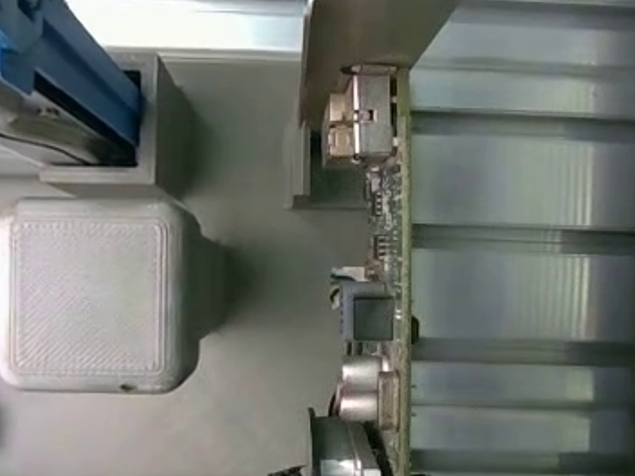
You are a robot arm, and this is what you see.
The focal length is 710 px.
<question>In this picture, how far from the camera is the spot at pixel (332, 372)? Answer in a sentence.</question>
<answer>The spot at pixel (332, 372) lies at roughly 24.3 cm from the camera.</answer>
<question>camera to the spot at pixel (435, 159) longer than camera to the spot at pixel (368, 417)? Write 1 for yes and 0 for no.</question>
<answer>1</answer>
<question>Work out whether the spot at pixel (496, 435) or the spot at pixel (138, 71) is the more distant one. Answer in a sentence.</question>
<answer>Of the spot at pixel (496, 435) and the spot at pixel (138, 71), the one with the larger depth is the spot at pixel (496, 435).</answer>
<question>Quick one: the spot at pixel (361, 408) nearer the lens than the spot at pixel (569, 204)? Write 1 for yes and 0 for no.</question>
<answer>1</answer>
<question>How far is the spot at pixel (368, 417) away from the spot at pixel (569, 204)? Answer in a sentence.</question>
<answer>The spot at pixel (368, 417) and the spot at pixel (569, 204) are 14.3 cm apart.</answer>
